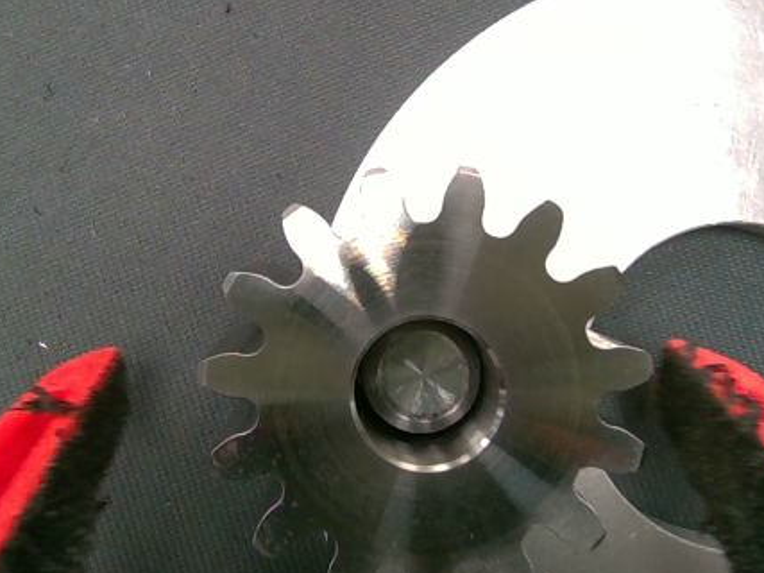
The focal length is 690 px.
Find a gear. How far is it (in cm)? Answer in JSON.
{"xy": [428, 376], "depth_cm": 8.5}
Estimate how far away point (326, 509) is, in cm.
8.0
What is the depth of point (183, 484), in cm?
10.9
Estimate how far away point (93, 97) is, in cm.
11.2
